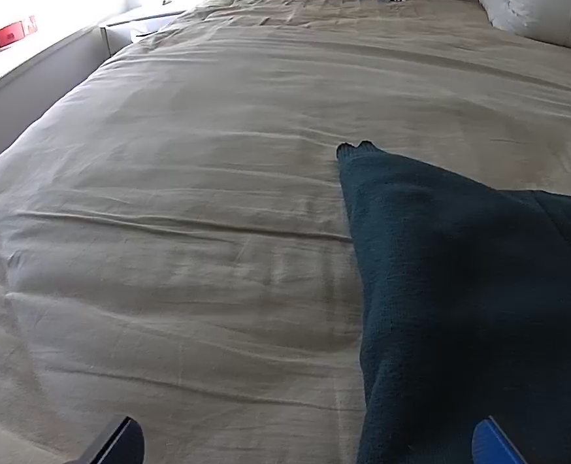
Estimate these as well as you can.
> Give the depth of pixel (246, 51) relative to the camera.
roughly 721 millimetres
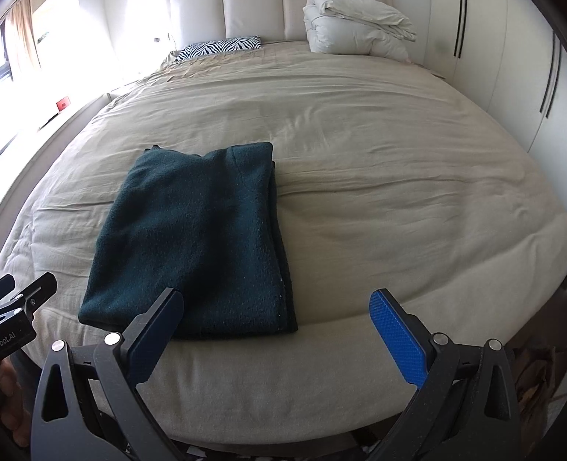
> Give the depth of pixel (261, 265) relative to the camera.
roughly 218 millimetres
